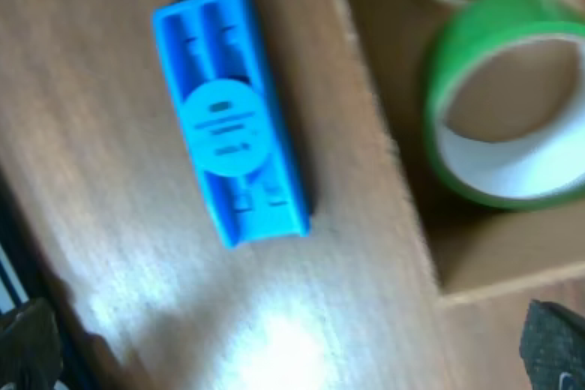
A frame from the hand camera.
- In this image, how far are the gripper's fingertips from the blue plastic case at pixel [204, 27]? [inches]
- 8.1 in
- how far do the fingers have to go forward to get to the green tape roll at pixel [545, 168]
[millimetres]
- 141 mm
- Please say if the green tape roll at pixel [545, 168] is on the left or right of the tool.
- Right
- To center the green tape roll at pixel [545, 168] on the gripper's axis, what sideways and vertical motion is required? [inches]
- Right by 4.8 in, then down by 1.5 in
